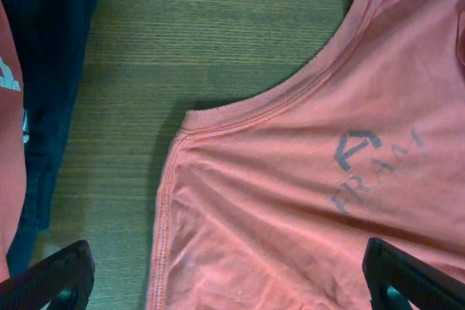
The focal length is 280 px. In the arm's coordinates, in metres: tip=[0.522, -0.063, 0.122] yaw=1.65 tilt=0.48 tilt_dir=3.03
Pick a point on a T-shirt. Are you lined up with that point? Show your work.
T-shirt: at (355, 156)
Going straight down, the gripper lands at: (213, 200)
Error right in the image: about 0.117 m
Error up in the image: about 0.036 m
Image right, in the arm's axes = (cos(yaw), sin(yaw)) = (cos(1.65), sin(1.65)) = (-0.079, 0.997)
Image up, in the arm's axes = (-sin(yaw), cos(yaw)) = (-0.997, -0.079)
Move = error right * image right + error up * image up = 0.117 * (-0.079, 0.997) + 0.036 * (-0.997, -0.079) = (-0.045, 0.114) m
New position = tip + move = (0.522, -0.063) + (-0.045, 0.114) = (0.477, 0.051) m
Length of the move = sqrt((-0.045)^2 + 0.114^2) = 0.123 m
Lined up (within 0.02 m)? 0.123 >= 0.02, so no
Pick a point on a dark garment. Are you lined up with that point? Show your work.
Dark garment: at (49, 21)
Going straight down, the gripper lands at: (213, 200)
Error right in the image: about -0.103 m
Error up in the image: about 0.116 m
Image right, in the arm's axes = (cos(yaw), sin(yaw)) = (cos(1.65), sin(1.65)) = (-0.079, 0.997)
Image up, in the arm's axes = (-sin(yaw), cos(yaw)) = (-0.997, -0.079)
Move = error right * image right + error up * image up = -0.103 * (-0.079, 0.997) + 0.116 * (-0.997, -0.079) = (-0.108, -0.112) m
New position = tip + move = (0.522, -0.063) + (-0.108, -0.112) = (0.414, -0.175) m
Length of the move = sqrt((-0.108)^2 + (-0.112)^2) = 0.156 m
Lined up (within 0.02 m)? 0.156 >= 0.02, so no
